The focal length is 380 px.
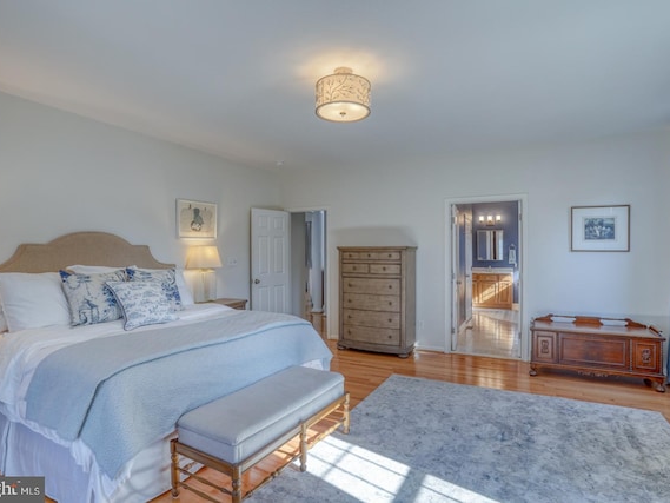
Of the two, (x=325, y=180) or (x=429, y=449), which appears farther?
(x=325, y=180)

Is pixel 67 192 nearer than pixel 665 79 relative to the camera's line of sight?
No

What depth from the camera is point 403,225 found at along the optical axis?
5.15 metres

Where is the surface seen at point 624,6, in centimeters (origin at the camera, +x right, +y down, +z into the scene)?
(142, -120, 185)

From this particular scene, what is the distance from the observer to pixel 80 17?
198cm

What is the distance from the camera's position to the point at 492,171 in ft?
15.1

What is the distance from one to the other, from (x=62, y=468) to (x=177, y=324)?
110 centimetres

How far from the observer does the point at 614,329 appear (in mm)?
3824

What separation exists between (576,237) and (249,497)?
4.07 metres

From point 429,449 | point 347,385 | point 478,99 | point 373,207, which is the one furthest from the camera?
point 373,207

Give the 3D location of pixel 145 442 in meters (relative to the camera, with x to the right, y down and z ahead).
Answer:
(-0.92, 0.93, 1.87)

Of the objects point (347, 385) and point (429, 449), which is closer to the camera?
point (429, 449)

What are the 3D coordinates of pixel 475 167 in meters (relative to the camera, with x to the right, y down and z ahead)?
(1.73, -1.03, 4.70)

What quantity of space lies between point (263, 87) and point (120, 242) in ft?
6.87

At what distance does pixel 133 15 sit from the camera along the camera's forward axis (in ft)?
6.44

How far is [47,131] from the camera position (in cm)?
322

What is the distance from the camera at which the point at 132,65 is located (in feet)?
8.17

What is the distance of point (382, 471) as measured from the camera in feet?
7.40

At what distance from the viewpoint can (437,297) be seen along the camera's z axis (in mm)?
4943

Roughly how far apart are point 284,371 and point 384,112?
2.28 m

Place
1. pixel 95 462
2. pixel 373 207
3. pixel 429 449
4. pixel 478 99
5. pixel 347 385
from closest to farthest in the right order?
pixel 95 462 < pixel 429 449 < pixel 478 99 < pixel 347 385 < pixel 373 207

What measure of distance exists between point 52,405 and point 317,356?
5.77 feet

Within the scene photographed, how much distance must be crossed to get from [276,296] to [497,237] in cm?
540
